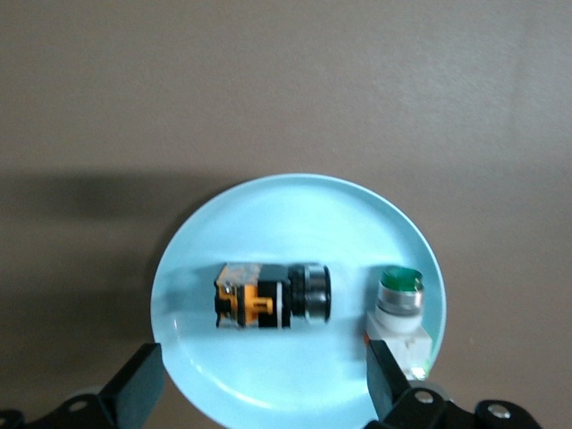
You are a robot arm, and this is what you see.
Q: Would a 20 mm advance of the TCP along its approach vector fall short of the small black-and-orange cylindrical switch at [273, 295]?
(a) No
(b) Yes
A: b
